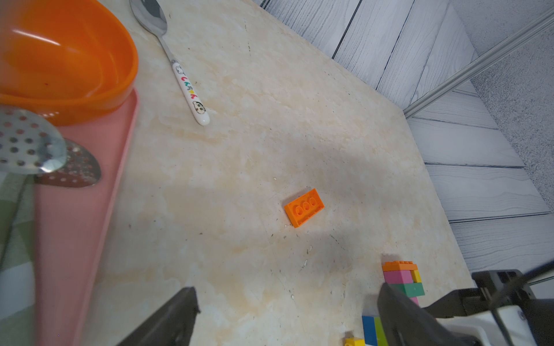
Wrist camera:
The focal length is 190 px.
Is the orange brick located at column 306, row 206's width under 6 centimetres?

yes

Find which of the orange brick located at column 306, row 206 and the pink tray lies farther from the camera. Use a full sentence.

Of the orange brick located at column 306, row 206 and the pink tray, the camera is farther from the orange brick.

